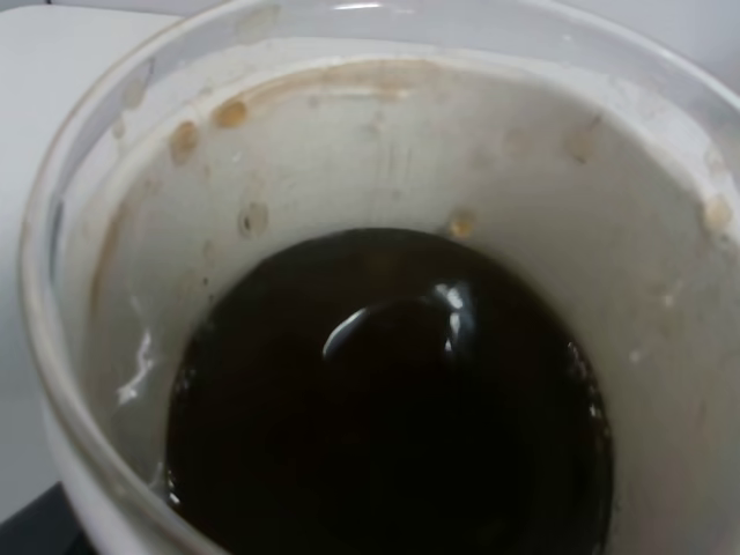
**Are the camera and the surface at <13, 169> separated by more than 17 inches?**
nope

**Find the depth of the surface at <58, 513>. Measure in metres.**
0.086 metres

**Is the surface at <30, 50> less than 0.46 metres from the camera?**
yep

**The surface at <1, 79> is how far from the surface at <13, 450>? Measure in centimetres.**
19.4 centimetres

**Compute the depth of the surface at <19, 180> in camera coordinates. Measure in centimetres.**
31.1 centimetres

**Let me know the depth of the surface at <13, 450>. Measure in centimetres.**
22.8 centimetres

